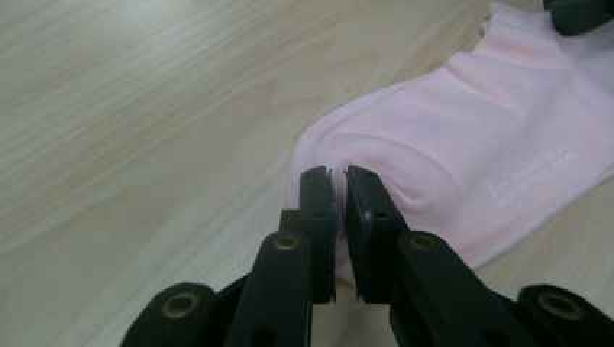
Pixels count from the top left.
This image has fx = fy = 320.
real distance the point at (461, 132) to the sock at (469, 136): 3 millimeters
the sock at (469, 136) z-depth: 118 millimeters
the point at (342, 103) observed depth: 143 millimeters
